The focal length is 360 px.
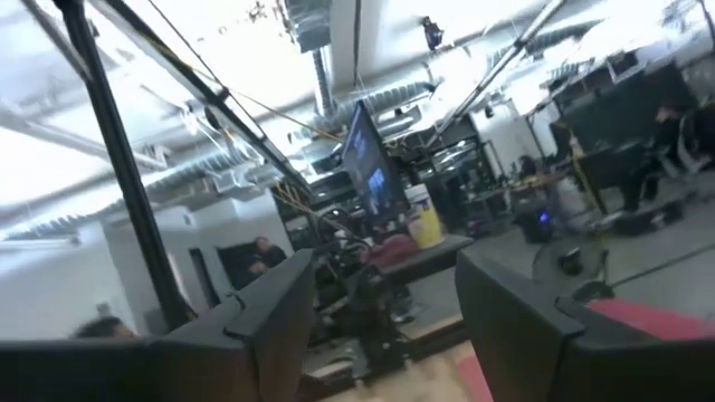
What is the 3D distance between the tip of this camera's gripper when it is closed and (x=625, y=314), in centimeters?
54.7

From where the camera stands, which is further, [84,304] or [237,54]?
[84,304]

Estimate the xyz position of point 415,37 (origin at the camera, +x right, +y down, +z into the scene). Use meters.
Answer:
(0.691, -1.890, 4.087)

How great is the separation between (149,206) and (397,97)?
4.475 metres

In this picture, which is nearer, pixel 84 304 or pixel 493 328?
pixel 493 328

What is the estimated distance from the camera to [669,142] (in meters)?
4.283

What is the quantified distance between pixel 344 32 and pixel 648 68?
374.6cm

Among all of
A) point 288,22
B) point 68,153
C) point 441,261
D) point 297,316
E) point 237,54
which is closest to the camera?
point 297,316

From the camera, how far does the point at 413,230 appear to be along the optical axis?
1.218m

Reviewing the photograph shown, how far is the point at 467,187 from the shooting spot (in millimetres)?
5060

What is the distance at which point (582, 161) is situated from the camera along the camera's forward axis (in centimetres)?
405.5

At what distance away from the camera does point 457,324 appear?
79.3 centimetres

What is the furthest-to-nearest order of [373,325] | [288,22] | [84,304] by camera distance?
[84,304]
[288,22]
[373,325]

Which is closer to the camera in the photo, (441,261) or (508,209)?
(441,261)

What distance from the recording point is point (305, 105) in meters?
4.457

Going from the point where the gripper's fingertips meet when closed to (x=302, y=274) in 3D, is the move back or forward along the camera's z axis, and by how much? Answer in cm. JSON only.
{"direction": "back", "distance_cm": 2.3}

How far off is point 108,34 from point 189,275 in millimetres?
3249

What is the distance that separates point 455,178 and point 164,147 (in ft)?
12.278

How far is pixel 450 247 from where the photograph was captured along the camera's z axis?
108.3cm

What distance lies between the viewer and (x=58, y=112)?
9.159 ft

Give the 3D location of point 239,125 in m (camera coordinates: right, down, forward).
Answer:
(-0.975, -0.665, 3.071)

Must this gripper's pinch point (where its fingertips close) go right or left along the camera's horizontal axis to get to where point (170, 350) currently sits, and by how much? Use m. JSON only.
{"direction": "left", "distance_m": 0.028}

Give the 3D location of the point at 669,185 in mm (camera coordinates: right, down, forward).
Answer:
(3728, -211, 4222)

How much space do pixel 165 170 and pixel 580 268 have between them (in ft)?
14.061

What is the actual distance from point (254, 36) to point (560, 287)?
10.027 feet

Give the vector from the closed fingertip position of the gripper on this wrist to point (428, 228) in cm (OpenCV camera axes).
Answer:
(23.6, 6.3, 109.0)

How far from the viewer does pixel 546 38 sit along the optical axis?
463.8cm
